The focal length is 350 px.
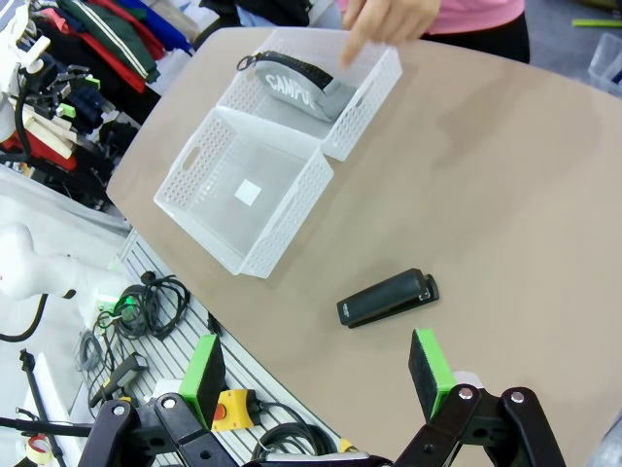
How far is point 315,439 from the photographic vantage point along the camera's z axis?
0.525 meters

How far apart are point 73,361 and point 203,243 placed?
2158mm

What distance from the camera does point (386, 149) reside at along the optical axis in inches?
19.76

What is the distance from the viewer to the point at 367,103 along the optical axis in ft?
1.642

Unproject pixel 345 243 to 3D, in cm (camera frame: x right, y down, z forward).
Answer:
(4.7, 0.4, 48.5)

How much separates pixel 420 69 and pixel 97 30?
160.5 centimetres

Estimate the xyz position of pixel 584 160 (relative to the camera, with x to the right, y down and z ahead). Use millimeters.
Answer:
(353, -105, 352)

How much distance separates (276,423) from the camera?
1.925 feet

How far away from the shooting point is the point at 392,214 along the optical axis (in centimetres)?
46.5

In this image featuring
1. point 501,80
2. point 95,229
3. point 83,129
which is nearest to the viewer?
point 501,80

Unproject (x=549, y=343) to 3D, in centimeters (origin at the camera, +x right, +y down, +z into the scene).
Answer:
(26.4, 11.4, 31.9)

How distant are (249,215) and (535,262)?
1.436 ft

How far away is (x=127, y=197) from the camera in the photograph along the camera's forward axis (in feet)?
2.695

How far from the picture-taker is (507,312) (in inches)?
13.98

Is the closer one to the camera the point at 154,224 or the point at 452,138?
the point at 452,138

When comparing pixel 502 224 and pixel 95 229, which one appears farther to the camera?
pixel 95 229

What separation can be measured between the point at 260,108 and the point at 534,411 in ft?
2.258

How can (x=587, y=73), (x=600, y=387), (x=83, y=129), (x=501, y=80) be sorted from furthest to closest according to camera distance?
(x=83, y=129) → (x=587, y=73) → (x=501, y=80) → (x=600, y=387)

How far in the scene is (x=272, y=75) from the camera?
1.999 ft

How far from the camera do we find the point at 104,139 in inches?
120.67

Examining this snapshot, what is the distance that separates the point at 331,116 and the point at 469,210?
276mm

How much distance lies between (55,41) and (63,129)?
494 millimetres

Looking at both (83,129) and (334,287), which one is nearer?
(334,287)
